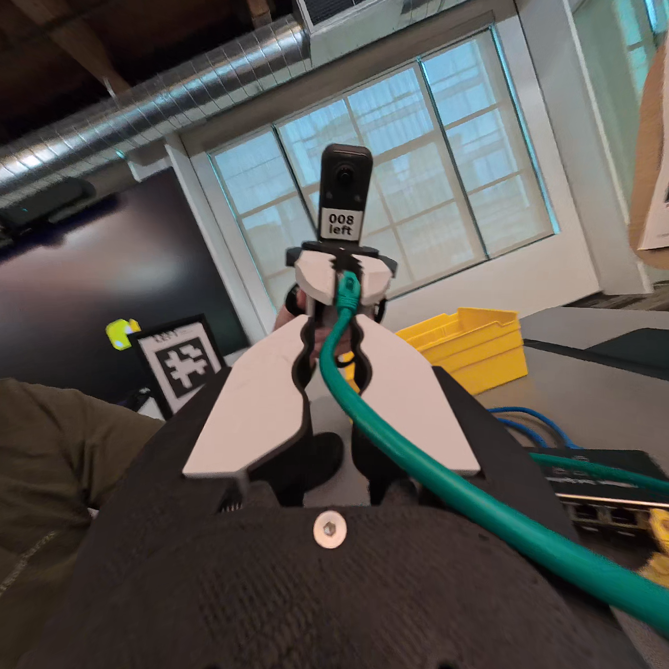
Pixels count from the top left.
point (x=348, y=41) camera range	81.5 in.
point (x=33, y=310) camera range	58.2 in.
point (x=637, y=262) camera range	95.4 in.
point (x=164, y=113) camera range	82.3 in.
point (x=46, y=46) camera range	78.4 in.
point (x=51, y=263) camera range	57.0 in.
